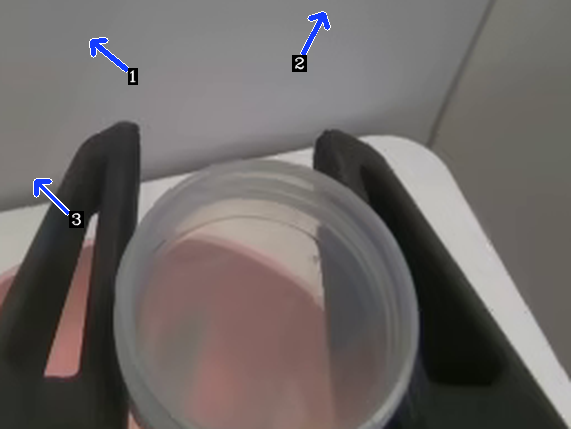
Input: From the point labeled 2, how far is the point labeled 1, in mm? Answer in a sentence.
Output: The actual distance between the point labeled 2 and the point labeled 1 is close to 93mm.
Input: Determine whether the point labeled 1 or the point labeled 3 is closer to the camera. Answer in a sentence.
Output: Of the point labeled 1 and the point labeled 3, the one in front from the camera's view is the point labeled 1.
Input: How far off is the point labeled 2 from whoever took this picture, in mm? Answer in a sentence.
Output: From where the picture was taken, the point labeled 2 is about 288mm away.
